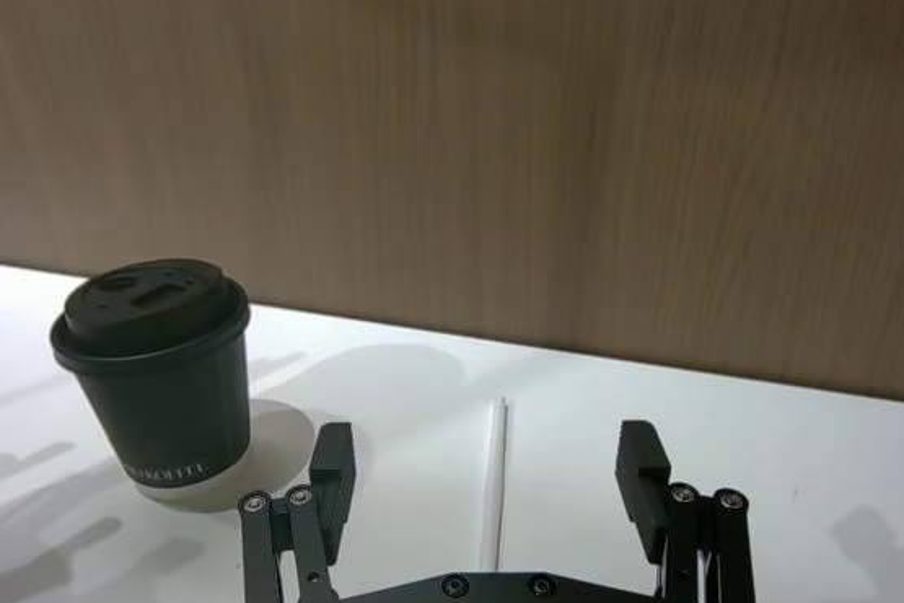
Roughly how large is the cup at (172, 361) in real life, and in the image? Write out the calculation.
Physical size ≈ 11.7 cm
Endpoints: (115, 269), (237, 466)
Apparent size = √((237 - 115)² + (466 - 269)²) = 232 px
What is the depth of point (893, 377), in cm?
39.4
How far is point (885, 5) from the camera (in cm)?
30.6
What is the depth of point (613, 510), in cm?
32.2
